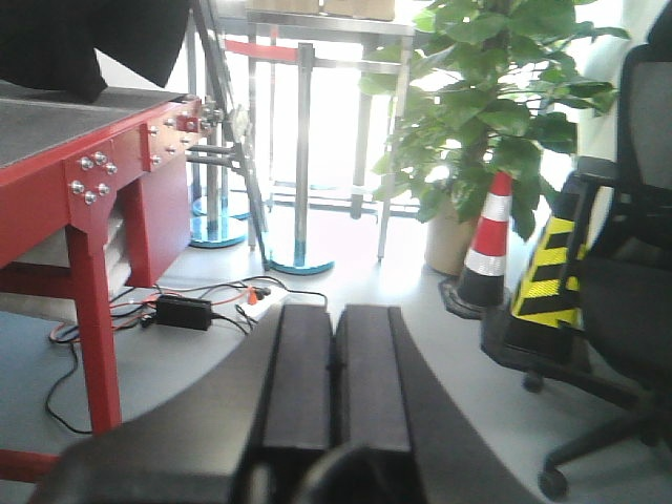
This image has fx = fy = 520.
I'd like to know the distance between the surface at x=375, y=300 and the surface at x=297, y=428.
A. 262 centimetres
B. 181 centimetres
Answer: B
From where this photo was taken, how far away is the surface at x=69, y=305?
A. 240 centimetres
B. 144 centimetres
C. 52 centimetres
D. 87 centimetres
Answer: D
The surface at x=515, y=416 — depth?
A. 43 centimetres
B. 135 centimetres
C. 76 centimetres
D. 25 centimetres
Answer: B
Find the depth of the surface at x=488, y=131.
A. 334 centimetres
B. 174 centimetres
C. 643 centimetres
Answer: B
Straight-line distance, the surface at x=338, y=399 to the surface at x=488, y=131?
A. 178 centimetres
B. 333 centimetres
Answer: A
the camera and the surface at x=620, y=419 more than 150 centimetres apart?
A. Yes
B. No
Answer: B
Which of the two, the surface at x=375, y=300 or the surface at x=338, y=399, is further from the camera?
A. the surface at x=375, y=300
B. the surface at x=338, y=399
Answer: A
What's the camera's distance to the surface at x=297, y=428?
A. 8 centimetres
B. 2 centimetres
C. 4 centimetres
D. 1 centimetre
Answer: A
